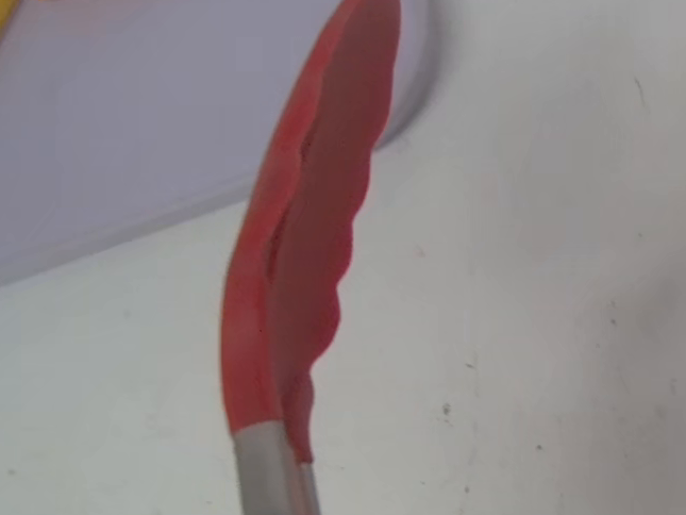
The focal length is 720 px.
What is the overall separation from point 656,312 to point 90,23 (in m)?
0.211

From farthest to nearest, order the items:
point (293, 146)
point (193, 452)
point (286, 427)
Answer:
point (193, 452), point (293, 146), point (286, 427)

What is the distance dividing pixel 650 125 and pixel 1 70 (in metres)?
0.222

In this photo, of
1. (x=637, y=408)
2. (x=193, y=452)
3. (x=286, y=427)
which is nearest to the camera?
(x=286, y=427)

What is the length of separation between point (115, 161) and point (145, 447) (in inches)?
3.52

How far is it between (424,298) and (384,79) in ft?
0.286

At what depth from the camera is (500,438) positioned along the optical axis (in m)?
0.184

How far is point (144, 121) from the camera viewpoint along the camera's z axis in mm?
264

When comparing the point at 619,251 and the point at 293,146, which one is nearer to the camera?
the point at 293,146

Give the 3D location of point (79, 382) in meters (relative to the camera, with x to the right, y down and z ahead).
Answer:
(-0.080, 0.039, 0.242)

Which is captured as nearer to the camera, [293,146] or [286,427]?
[286,427]

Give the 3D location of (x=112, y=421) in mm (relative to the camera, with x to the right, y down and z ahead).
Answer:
(-68, 49, 233)

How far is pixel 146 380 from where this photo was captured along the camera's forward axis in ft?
0.763

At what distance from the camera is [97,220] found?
259 mm

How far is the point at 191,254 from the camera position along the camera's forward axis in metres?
0.241

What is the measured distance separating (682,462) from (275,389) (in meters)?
0.121

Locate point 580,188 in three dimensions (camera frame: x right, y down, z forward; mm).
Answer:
(67, -17, 199)

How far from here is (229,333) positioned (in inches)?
3.89

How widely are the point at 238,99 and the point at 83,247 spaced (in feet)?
0.219

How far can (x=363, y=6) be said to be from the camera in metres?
0.132

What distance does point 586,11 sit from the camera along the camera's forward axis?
0.707 feet

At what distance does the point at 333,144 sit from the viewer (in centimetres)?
11.7

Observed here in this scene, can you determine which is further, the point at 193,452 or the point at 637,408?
the point at 193,452
